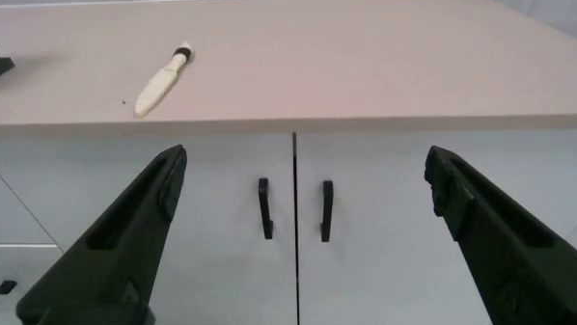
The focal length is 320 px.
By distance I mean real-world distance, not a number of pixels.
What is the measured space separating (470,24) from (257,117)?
0.430m

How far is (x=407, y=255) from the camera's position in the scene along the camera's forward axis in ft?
1.609

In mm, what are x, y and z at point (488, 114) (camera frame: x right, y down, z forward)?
(199, -48, 314)

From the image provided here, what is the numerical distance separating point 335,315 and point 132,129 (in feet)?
1.756

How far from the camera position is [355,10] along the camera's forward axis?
23.52 inches

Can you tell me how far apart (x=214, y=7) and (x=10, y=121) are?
43.7cm

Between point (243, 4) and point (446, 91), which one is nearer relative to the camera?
point (446, 91)

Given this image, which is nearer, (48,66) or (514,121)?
(514,121)

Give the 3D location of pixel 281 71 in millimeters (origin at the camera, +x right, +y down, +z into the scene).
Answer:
(-9, -115, 402)

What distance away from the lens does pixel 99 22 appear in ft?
1.971

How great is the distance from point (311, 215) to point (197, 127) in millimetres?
194

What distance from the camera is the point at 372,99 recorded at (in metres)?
0.343

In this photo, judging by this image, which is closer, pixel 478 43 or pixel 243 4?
pixel 478 43

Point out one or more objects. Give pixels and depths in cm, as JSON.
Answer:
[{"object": "knife", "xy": [162, 81], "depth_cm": 38.4}]

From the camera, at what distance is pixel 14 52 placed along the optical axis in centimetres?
49.7

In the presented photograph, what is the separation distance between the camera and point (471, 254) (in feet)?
0.315

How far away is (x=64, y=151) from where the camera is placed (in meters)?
0.359

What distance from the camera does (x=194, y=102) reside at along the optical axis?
352 mm
